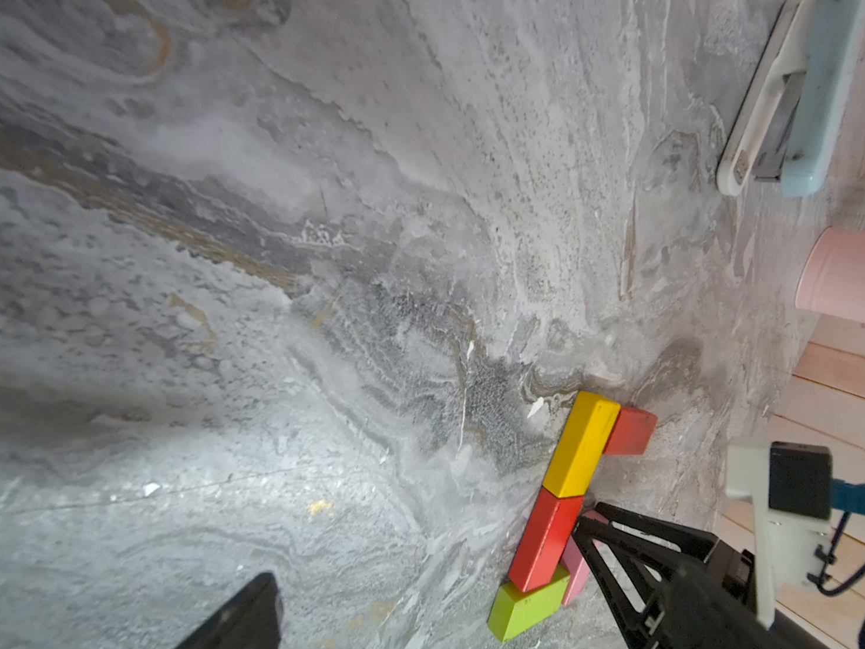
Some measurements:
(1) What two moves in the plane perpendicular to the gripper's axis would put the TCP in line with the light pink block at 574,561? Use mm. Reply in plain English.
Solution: To center the light pink block at 574,561 on the tool axis, the gripper moves 69 millimetres right and 156 millimetres down.
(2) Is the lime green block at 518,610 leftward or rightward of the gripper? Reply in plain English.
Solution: Relative to the end effector, the lime green block at 518,610 falls on the right.
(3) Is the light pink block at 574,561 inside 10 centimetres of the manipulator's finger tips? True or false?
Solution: false
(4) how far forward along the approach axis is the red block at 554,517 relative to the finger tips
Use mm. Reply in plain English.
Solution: Moving straight along its axis, the tool tip reaches the level of the red block at 554,517 after 106 millimetres.
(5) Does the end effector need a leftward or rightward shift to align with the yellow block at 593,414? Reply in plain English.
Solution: Horizontally, the yellow block at 593,414 is offset from the gripper to the right.
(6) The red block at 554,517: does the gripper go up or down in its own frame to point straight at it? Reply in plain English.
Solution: In the gripper's frame, the vertical direction toward the red block at 554,517 is down.
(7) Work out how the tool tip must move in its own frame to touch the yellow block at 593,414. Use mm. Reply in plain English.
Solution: The TCP reaches the yellow block at 593,414 after a tool-frame translation of 66 millimetres right, 38 millimetres down and 123 millimetres forward.
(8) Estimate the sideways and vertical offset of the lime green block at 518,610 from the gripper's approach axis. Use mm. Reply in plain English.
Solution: Aligning the claw with the lime green block at 518,610 in the tool frame takes 27 millimetres right and 149 millimetres down.
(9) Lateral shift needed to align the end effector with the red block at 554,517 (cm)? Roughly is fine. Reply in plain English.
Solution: The lateral offset of the red block at 554,517 from the gripper fingertips is 5 centimetres right.
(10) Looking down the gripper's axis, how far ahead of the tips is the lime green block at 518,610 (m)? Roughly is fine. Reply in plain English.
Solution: Moving straight along its axis, the tool tip reaches the level of the lime green block at 518,610 after 0.09 metres.
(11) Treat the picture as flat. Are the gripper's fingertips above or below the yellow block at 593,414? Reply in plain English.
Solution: In the picture, the gripper's fingertips are below the yellow block at 593,414.
